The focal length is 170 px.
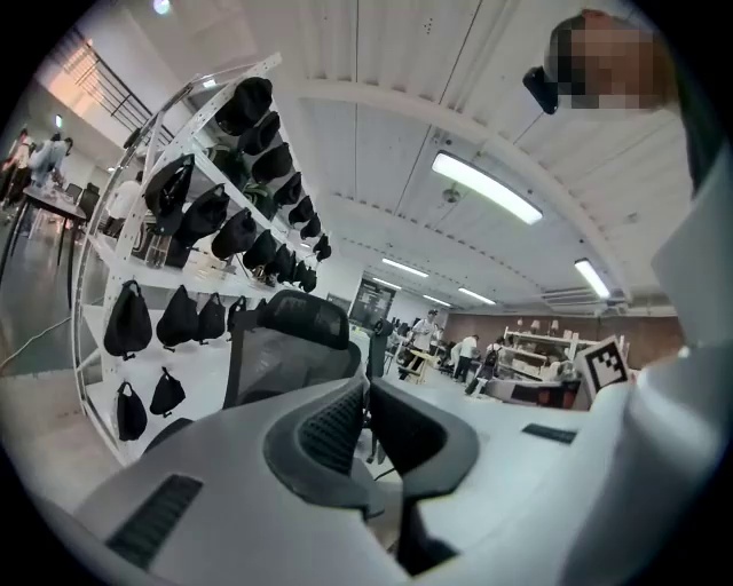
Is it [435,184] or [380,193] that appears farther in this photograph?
[380,193]

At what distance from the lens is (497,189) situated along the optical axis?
1197 mm

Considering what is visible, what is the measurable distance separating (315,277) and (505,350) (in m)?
4.83

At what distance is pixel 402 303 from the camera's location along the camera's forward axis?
16.743 ft

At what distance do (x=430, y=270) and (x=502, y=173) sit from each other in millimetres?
3511

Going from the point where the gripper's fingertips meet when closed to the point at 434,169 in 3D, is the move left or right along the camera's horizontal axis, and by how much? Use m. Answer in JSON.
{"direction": "right", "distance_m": 0.621}

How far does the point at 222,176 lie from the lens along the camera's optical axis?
0.48 metres

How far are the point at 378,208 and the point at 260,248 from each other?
2.59m

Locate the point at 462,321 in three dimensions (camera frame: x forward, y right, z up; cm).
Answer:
(505.6, 304.9, -89.4)

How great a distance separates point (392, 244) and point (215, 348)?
13.313ft

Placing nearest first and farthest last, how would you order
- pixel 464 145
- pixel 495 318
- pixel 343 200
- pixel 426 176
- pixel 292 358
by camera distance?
pixel 292 358 < pixel 464 145 < pixel 426 176 < pixel 343 200 < pixel 495 318

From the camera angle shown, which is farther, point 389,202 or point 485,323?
point 485,323

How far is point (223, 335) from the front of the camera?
0.83 meters

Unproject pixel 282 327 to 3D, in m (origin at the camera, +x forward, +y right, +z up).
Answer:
(0.640, -0.332, -0.139)

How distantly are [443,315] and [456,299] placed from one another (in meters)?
0.64

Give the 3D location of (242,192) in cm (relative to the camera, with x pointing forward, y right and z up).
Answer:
(78.2, -70.7, 57.3)

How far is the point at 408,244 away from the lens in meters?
3.92

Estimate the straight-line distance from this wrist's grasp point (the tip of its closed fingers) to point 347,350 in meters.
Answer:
0.66

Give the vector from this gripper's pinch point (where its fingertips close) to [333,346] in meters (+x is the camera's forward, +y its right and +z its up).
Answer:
(0.593, -0.144, -0.171)

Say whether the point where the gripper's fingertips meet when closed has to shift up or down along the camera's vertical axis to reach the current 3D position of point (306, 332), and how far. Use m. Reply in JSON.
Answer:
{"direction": "down", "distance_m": 0.107}

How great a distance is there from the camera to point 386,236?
3938 mm

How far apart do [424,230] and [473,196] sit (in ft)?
4.26

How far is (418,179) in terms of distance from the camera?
1.96 meters

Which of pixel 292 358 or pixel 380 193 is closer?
pixel 292 358

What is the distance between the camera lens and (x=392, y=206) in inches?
108.58

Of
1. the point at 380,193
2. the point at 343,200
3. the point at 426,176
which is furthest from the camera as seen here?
the point at 343,200

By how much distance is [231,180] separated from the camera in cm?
65.4
